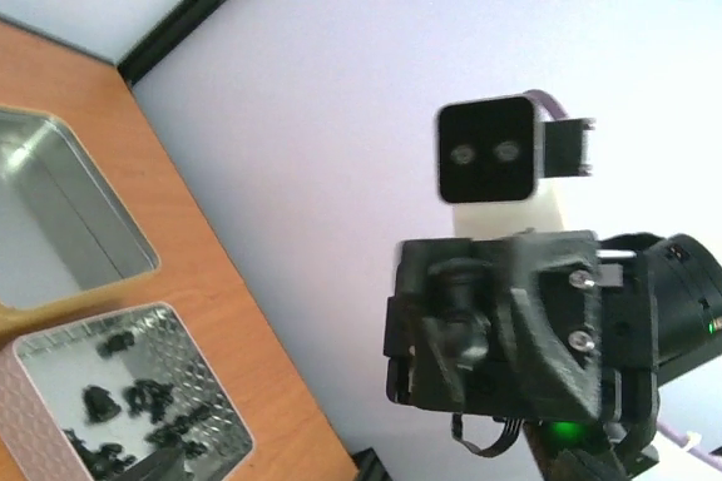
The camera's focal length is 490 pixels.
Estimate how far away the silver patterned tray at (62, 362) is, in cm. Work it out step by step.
Real span ≈ 13.1 cm
Edge pixels: (79, 438), (205, 360)
Span in the image = sqrt((205 - 79)^2 + (438 - 360)^2) = 148 px
Distance = focal length * real span / span in the image = 490 * 13.1 / 148 = 43.4 cm
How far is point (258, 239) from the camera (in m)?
0.785
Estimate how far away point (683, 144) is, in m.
0.614
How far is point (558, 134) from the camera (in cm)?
19.4
